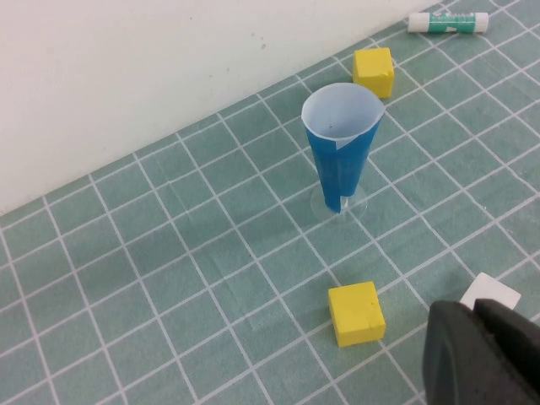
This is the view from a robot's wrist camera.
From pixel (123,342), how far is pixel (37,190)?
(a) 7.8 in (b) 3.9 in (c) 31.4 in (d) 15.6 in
a
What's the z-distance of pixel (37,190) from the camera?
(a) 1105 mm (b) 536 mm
b
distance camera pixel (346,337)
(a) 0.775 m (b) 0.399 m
b
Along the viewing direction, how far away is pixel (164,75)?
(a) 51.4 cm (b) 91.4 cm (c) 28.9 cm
a
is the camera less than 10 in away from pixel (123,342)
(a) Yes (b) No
b
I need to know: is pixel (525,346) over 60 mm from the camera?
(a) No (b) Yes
b
